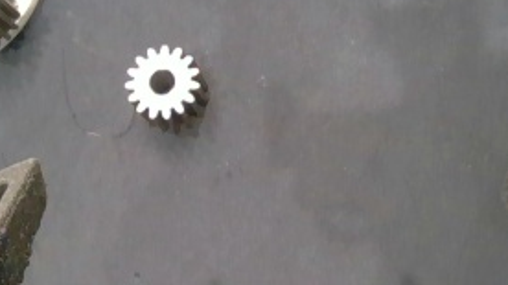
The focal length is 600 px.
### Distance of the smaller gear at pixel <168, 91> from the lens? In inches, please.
13.2 in

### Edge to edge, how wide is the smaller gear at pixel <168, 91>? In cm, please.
4.0 cm

